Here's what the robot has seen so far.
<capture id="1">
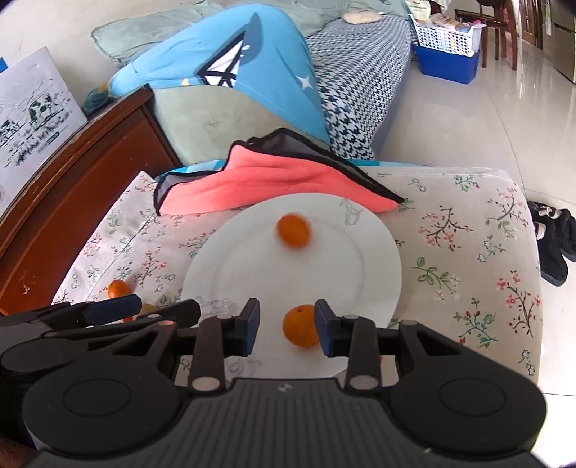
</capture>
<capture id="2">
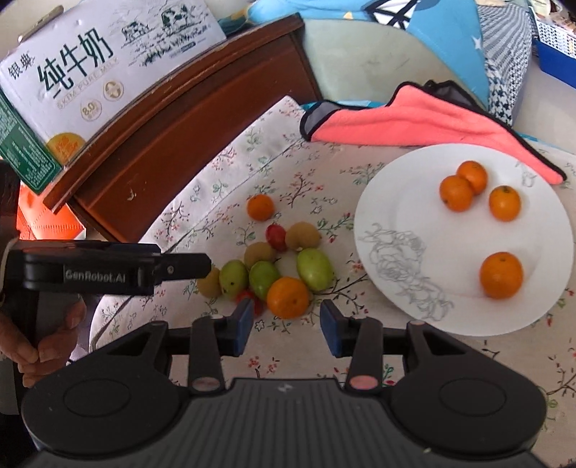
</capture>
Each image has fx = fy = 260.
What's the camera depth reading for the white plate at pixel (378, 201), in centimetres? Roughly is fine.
23
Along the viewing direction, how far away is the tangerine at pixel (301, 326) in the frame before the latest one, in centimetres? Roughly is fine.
18
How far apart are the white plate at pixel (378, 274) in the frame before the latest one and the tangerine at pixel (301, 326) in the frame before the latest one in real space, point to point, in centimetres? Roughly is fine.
8
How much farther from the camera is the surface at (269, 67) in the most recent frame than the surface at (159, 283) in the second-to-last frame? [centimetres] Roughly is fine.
9
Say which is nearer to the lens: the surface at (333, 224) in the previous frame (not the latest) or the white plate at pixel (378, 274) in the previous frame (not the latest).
white plate at pixel (378, 274) in the previous frame (not the latest)
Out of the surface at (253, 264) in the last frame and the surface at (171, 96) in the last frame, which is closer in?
surface at (253, 264) in the last frame
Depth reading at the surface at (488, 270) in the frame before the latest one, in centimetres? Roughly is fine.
19
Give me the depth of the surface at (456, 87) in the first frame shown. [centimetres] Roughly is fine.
107
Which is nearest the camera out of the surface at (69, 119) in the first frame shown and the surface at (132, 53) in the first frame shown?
surface at (69, 119) in the first frame shown
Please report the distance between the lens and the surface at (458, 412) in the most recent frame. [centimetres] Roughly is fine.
4
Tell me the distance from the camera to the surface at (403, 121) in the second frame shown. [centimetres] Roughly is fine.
27
